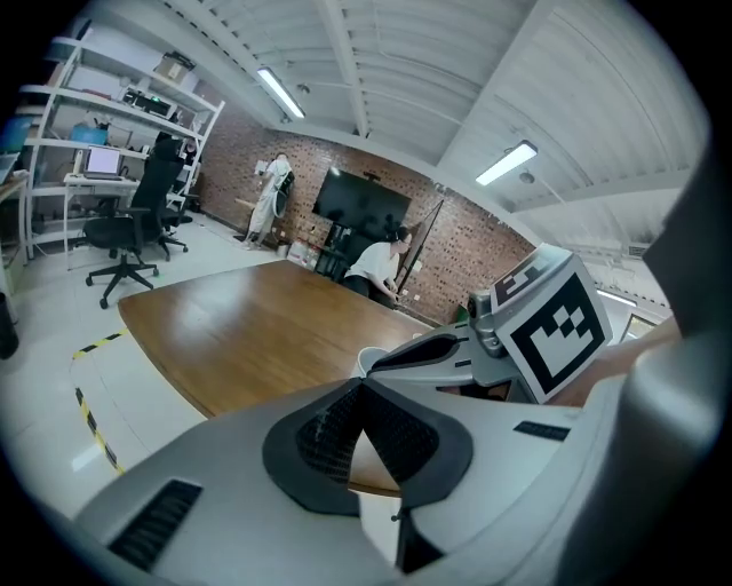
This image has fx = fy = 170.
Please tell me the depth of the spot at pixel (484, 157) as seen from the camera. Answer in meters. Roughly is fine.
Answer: 1.91 m
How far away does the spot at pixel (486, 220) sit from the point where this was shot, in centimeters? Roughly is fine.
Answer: 270 cm
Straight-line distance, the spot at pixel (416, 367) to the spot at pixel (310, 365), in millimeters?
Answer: 199 mm
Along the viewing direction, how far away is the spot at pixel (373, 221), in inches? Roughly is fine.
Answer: 88 in
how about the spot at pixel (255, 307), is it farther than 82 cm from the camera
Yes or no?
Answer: no
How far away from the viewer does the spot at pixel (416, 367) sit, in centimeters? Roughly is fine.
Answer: 13 cm
